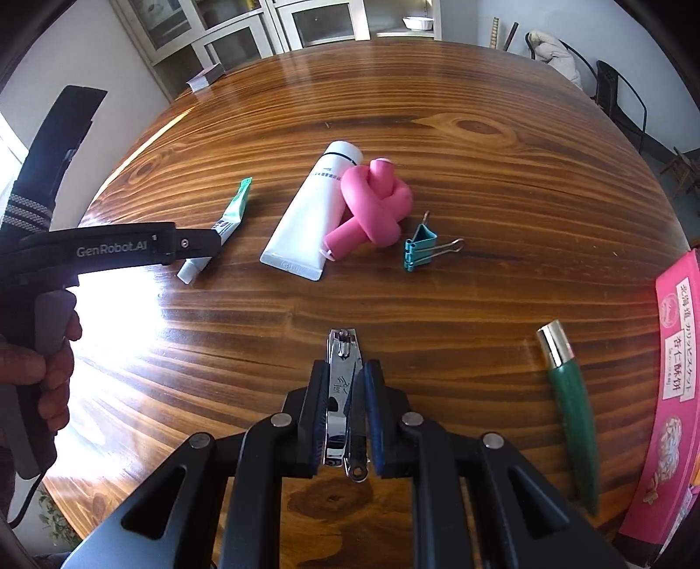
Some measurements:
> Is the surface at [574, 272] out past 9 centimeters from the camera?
yes
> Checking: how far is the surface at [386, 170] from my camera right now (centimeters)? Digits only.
15.1
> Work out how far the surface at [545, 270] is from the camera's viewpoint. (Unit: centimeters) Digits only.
13.7
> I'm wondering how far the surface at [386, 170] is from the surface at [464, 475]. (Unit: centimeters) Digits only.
16.0
